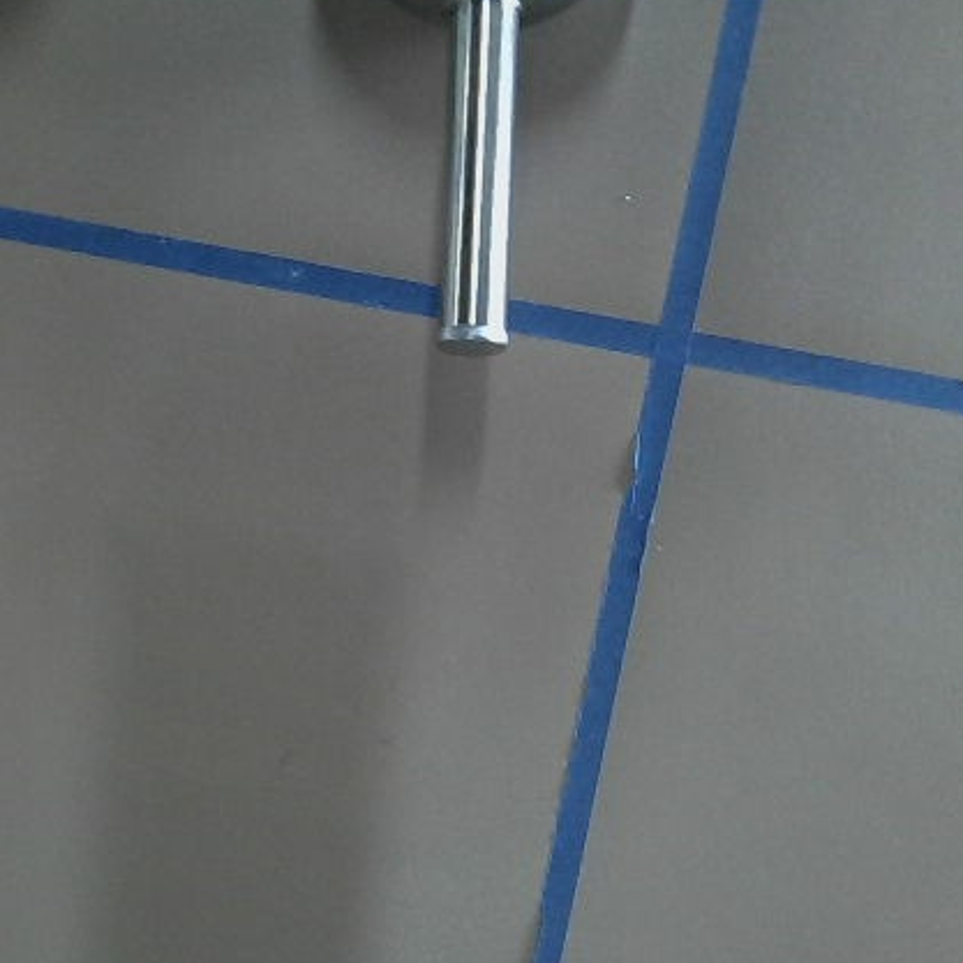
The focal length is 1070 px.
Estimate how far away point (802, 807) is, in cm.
32.9
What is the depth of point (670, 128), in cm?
32.4
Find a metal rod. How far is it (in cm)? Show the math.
Pixel: (488, 12)
Endpoints: (451, 168), (509, 171)
Apparent size = sqrt((509 - 451)^2 + (171 - 168)^2) = 58 px
Real size: about 1.5 cm
Depth = focal length * real size / apparent size = 1070 * 1.5 / 58 = 27.7 cm
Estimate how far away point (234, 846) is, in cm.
34.2
